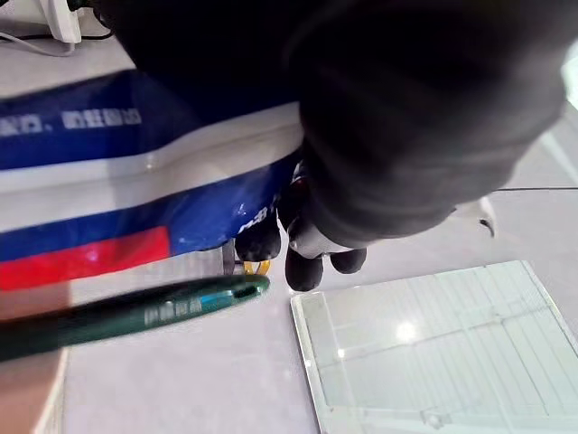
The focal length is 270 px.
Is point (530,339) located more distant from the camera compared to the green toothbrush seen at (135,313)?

yep

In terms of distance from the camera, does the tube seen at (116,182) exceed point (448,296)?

nope

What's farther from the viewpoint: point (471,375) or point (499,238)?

point (499,238)

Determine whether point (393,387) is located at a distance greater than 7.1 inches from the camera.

yep

